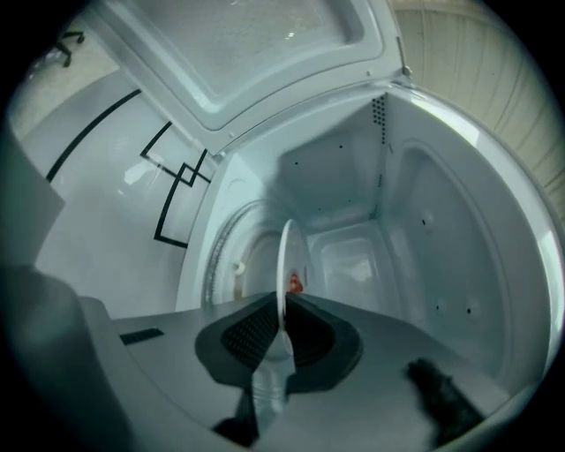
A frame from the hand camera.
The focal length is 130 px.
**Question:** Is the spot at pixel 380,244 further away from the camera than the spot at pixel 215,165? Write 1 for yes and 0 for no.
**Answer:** 1

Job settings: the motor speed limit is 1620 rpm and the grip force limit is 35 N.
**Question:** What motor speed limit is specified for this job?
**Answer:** The specified motor speed limit is 1620 rpm.

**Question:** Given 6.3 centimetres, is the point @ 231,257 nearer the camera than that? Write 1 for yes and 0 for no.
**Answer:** 0

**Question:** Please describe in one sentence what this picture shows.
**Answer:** A wide-angle view from a gripper shows its dark-padded jaws reaching into an open, white, box-like compartment with its lid or door swung open, beside a pale surface marked with black lines.

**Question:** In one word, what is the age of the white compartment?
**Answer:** Unknown

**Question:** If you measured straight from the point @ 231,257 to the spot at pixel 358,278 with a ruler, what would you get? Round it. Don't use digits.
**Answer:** Twenty-seven centimetres.

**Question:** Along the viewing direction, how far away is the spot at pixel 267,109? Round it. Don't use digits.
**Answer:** Eleven centimetres.

